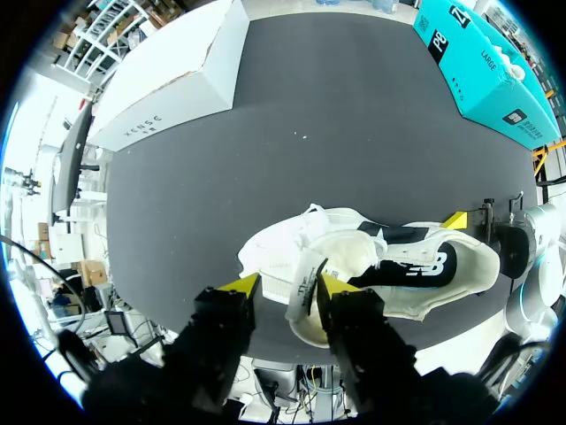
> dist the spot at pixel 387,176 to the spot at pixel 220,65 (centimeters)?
28
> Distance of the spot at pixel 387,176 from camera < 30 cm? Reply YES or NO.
YES
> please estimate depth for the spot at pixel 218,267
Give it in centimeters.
25
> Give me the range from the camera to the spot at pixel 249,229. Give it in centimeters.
24
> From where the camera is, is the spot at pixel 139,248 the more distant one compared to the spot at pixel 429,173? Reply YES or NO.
YES
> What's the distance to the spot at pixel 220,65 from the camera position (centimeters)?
20
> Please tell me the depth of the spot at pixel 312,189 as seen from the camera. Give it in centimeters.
23
